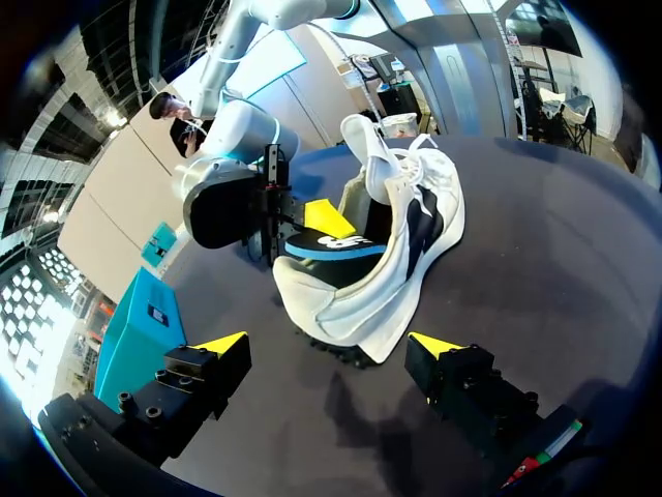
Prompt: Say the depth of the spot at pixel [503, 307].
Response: Roughly 14.9 centimeters.

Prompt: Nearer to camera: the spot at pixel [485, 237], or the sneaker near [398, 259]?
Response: The sneaker near [398, 259].

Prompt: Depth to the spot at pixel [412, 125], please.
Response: Roughly 176.5 centimeters.

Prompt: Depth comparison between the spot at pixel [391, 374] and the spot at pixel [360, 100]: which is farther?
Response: The spot at pixel [360, 100].

